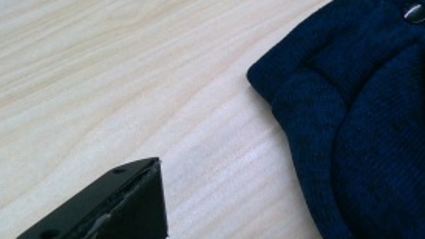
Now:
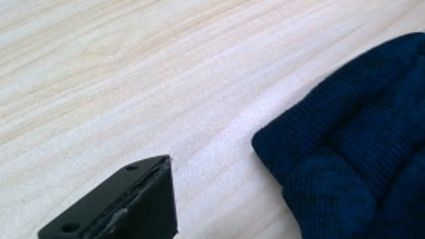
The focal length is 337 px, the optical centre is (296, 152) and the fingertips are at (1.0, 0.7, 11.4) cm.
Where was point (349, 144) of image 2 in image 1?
[322, 61]
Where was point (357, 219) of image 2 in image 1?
[329, 114]
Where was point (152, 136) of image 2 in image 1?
[165, 77]
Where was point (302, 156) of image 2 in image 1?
[285, 76]
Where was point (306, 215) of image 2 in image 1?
[290, 118]
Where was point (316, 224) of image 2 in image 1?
[297, 123]
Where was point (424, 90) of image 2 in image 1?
[384, 24]
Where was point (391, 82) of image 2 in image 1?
[356, 18]
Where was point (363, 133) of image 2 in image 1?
[333, 53]
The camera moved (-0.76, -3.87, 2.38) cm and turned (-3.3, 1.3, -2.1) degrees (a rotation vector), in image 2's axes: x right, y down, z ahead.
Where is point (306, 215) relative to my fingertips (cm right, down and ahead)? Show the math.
In image 1: (290, 118)
Lens distortion: small
With the camera's turn undone = (290, 118) rotated by (3.3, -1.3, 2.1) degrees = (284, 98)
Disparity in y = 98 − 215 = -117 px
Pixels from centre = 98 − 152 = -54 px
Depth = (focal length × move down − pixels from centre × move ahead) / disparity = (337 × (-3.87) − (-54) × 2.38) / (-117) = (-1304.19 − (-128.52)) / (-117) = -1175.67 / (-117) = 10.0 cm
Right of the camera = (x − centre x) × depth / focal length = (306 − 296) × 10.0 / 337 = 0.3 cm
Down from the camera = (y − centre y) × depth / focal length = (215 − 152) × 10.0 / 337 = 1.9 cm
Offset = (right, down, depth) − fingertips = (0.3, 1.9, 10.0) − (1.0, 0.7, 11.4) = (-0.7, 1.2, -1.4) cm
Would the fingertips close on that exact spot? yes
